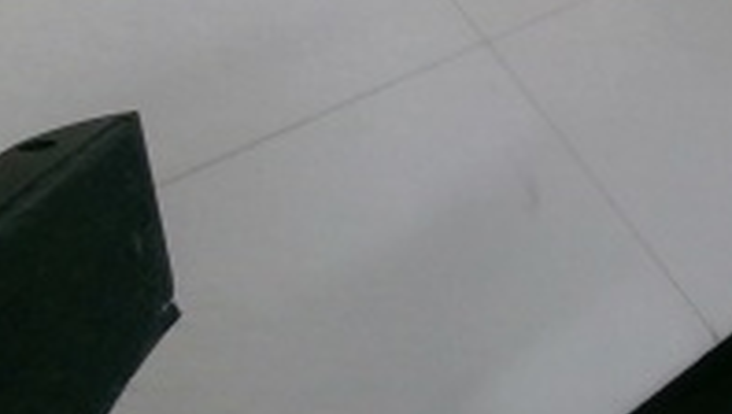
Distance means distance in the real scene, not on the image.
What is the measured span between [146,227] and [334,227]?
114 mm

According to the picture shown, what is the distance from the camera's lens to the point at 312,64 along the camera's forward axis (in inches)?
8.83

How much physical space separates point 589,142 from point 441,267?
6.0 centimetres

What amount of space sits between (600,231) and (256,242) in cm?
8.9

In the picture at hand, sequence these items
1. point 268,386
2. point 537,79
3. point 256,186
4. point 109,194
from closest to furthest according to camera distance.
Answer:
point 109,194 < point 268,386 < point 256,186 < point 537,79

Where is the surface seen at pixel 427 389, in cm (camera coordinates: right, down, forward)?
(1.5, 4.2, 18.6)

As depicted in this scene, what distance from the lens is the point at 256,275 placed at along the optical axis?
19.5 cm

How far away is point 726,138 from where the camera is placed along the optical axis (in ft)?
0.748

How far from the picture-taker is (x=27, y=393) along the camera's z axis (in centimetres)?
7.3

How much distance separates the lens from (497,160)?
21.6 cm

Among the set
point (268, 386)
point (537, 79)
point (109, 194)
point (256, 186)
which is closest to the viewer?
point (109, 194)

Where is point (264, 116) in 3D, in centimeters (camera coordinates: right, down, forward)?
(-2.5, -2.3, 21.6)

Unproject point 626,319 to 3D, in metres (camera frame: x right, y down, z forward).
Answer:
(0.067, 0.029, 0.199)

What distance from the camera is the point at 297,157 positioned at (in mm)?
211

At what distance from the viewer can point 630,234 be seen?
0.210 m

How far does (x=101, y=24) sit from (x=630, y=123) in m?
0.146

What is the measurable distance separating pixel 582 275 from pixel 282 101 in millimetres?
91

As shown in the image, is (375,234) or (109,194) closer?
(109,194)

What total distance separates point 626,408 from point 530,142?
0.077 meters

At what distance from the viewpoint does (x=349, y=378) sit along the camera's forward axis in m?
0.186

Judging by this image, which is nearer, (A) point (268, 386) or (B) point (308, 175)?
(A) point (268, 386)

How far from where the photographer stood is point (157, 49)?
22.2cm
